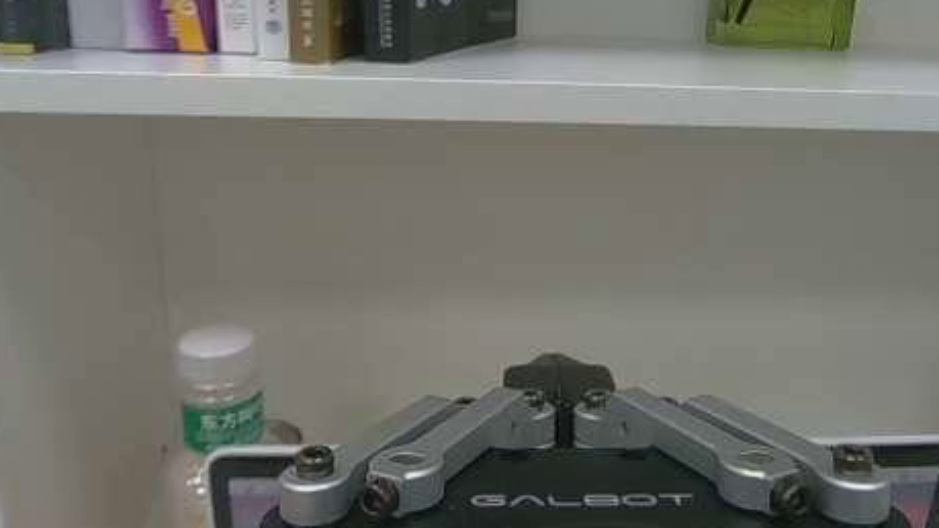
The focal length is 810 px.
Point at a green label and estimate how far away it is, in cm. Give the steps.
Location: (213, 428)
Opposite edges: (185, 431), (263, 418)
Size in the image = √((263 - 185)² + (431 - 418)²) = 79 px
True size ≈ 3.8 cm
Depth = focal length × true size / size in the image = 810 × 3.8 / 79 = 39.0 cm
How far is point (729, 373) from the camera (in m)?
0.658
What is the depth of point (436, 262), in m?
0.611
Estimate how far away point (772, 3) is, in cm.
54.4
